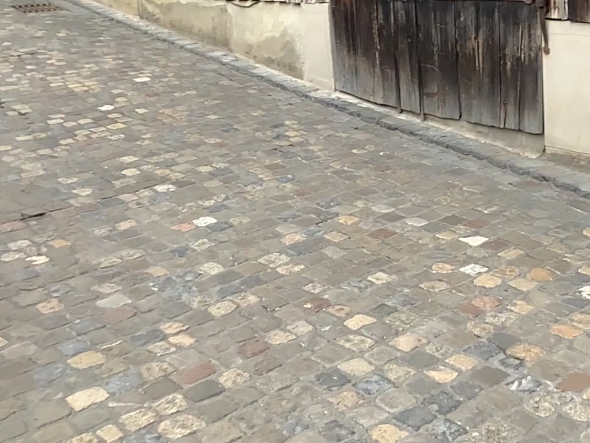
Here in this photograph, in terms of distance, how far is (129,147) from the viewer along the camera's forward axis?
16.7 feet

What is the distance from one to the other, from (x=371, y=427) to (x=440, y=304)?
0.76 meters

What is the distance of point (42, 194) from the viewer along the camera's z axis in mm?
4481

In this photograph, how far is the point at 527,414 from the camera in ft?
8.44

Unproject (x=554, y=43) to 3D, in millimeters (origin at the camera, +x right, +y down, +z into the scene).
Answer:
(1141, -784, 4182)

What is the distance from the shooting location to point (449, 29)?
479 cm

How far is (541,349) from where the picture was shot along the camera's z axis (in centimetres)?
289

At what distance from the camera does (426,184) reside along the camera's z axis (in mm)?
4345

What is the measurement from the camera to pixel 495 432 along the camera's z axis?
8.23 ft

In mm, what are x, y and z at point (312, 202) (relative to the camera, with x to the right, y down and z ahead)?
(76, -79, 4204)

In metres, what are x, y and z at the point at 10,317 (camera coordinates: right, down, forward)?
(-0.93, 0.32, 3.32)

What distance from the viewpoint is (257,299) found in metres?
3.36

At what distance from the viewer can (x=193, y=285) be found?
349 centimetres
